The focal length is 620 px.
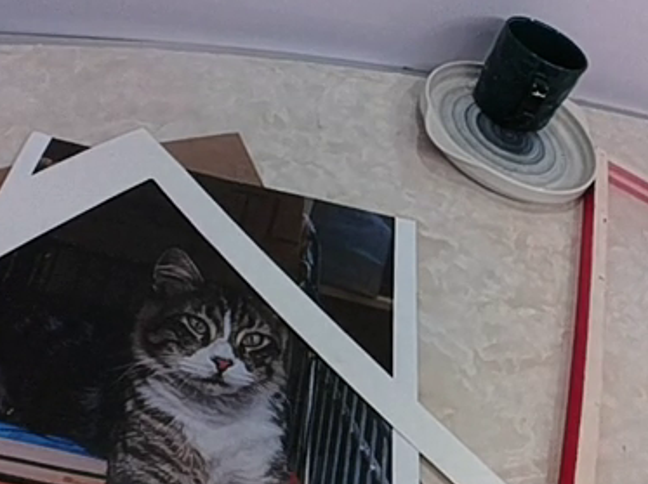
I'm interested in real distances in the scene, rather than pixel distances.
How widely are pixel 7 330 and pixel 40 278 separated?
0.041 m

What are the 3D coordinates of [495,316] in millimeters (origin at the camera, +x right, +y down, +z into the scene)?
(124, 54, 430)

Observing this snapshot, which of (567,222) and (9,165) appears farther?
(567,222)

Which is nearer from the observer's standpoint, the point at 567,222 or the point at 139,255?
the point at 139,255

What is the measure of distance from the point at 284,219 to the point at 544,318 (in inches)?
8.20

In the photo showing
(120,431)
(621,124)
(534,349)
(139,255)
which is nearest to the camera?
(120,431)

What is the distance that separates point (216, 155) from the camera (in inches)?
18.05

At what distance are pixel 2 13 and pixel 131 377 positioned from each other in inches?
15.11

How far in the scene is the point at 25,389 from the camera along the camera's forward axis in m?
0.310

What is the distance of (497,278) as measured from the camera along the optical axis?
455 millimetres

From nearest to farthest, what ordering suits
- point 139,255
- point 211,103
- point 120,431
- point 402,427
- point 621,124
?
point 120,431, point 402,427, point 139,255, point 211,103, point 621,124

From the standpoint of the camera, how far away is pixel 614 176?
580 mm

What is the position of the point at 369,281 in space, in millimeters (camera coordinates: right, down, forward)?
(31, 27, 416)

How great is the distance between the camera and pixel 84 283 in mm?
360

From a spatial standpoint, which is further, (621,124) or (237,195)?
(621,124)

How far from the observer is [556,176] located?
1.782 feet

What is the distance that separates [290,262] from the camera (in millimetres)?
410

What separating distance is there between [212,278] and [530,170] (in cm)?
31.2

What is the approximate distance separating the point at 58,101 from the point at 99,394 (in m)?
0.255

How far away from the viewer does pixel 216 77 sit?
52.3cm

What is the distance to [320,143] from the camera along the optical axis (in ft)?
1.649

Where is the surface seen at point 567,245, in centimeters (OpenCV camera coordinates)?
(20.9, 0.2, 50.1)

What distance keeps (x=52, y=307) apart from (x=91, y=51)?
266 millimetres
